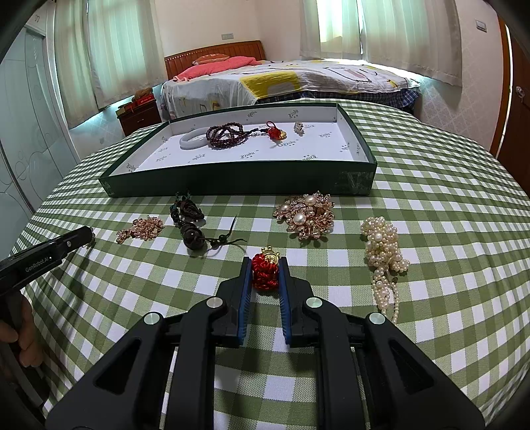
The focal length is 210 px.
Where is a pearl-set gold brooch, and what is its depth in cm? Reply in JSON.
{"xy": [306, 214], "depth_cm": 14.9}
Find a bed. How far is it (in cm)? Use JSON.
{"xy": [297, 79], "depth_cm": 60.0}
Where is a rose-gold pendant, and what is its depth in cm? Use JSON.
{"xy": [142, 228], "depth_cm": 17.0}
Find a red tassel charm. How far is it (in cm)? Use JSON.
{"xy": [274, 132], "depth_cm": 27.4}
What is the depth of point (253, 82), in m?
0.548
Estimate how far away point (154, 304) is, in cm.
11.8
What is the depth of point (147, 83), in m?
1.722
